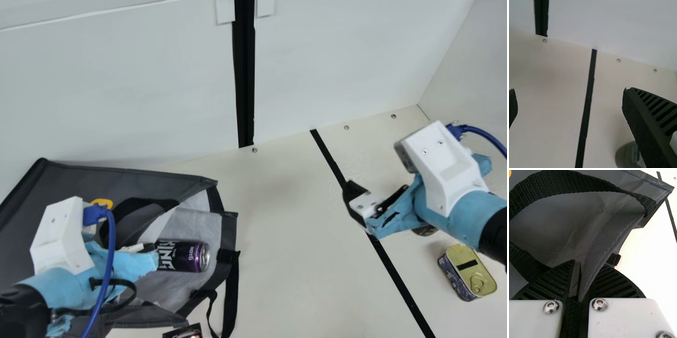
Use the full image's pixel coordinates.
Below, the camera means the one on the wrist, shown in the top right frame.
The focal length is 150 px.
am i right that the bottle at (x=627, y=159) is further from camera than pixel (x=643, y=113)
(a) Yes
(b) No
a
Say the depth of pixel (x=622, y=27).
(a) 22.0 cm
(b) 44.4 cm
b
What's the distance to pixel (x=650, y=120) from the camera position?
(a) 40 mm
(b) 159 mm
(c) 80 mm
c
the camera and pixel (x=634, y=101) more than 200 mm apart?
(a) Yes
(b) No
b
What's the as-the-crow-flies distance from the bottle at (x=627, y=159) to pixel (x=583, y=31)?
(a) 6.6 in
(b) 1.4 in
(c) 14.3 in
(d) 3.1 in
c
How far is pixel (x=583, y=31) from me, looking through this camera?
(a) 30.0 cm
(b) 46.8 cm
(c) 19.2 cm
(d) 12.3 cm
b
